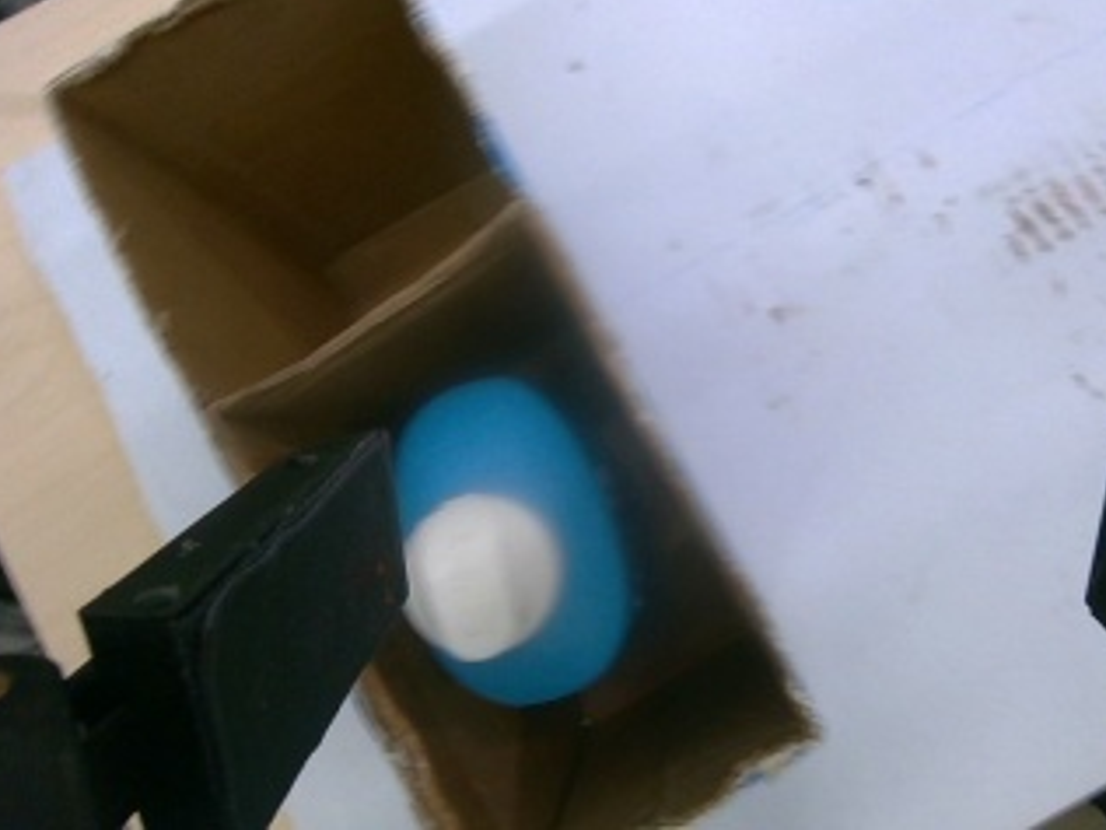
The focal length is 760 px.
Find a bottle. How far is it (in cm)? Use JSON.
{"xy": [537, 460], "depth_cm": 18.4}
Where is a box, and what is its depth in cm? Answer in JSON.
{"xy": [274, 183], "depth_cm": 28.3}
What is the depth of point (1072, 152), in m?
0.357
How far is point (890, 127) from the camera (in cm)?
35.9
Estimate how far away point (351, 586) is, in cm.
8.3
